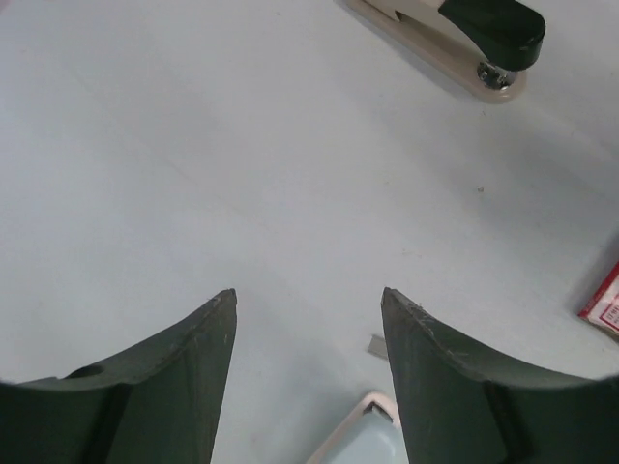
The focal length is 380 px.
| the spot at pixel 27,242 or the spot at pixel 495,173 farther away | The spot at pixel 27,242. |
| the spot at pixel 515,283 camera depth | 260 millimeters. |
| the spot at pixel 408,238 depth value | 275 millimeters. |
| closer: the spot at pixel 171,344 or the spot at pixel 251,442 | The spot at pixel 171,344. |
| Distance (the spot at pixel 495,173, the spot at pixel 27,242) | 380 millimeters. |
